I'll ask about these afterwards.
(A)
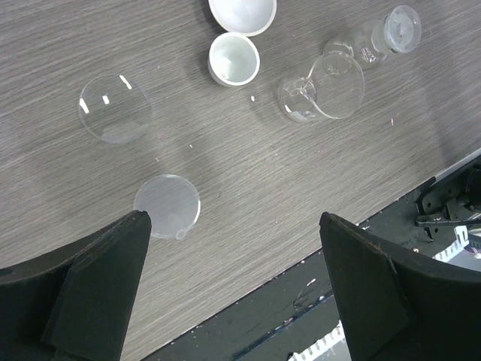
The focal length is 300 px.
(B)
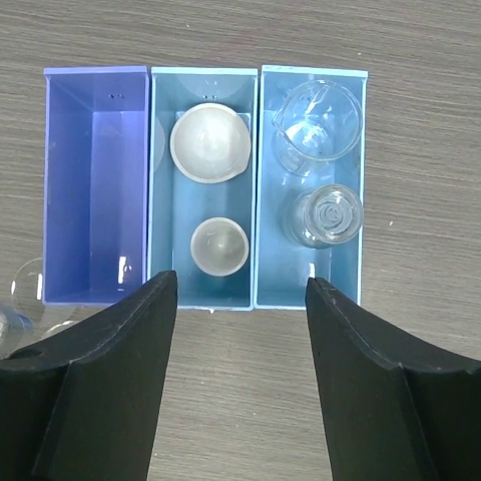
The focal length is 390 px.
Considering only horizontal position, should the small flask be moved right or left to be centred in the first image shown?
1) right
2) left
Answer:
2
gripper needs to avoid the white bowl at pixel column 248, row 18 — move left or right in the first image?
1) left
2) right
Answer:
1
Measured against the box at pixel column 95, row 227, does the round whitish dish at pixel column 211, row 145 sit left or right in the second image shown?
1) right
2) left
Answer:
1
